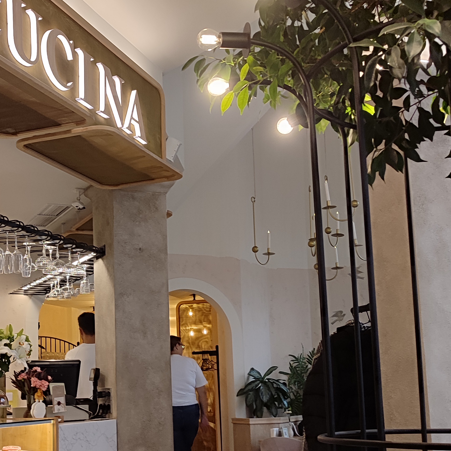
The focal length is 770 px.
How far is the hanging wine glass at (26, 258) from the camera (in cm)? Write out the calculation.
Opposite edges: (23, 243), (29, 276)
Real span ≈ 20.8 cm
Span in the image = √((29 − 23)² + (276 − 243)²) = 34 px
Distance from the camera = focal length × real span / span in the image = 770 × 20.8 / 34 = 471.1 cm
